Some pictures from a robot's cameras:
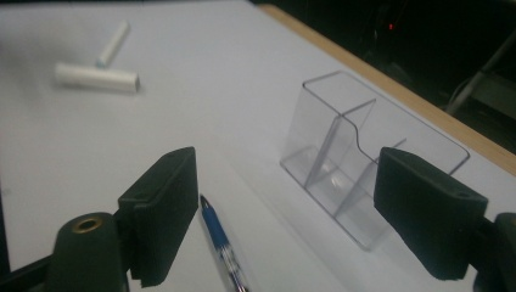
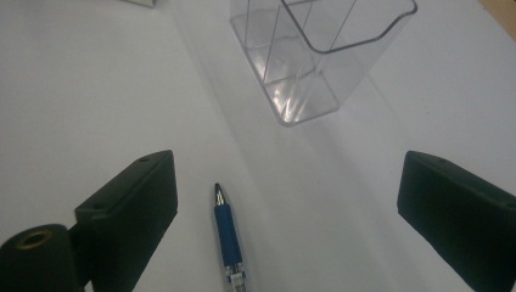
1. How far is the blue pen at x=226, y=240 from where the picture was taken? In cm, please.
16.8
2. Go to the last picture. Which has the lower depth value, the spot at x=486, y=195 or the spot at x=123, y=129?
spot at x=486, y=195
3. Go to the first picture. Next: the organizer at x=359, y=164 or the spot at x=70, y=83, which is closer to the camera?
organizer at x=359, y=164
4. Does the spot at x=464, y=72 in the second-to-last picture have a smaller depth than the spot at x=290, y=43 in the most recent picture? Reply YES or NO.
NO
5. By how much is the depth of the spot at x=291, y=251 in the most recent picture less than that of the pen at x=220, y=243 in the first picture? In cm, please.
3.1
